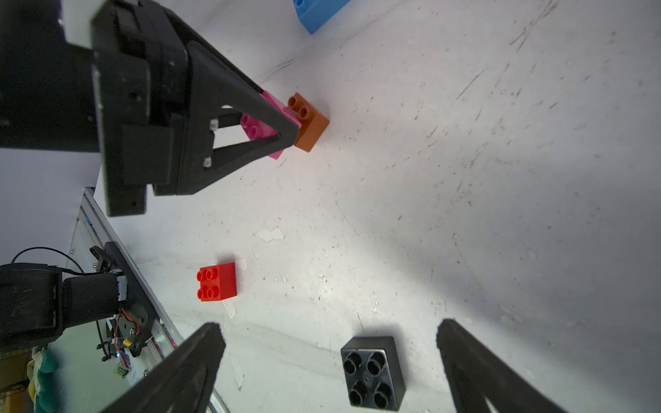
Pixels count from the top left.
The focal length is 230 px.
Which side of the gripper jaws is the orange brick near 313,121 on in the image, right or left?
Left.
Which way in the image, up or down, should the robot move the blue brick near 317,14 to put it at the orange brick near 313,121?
Down.
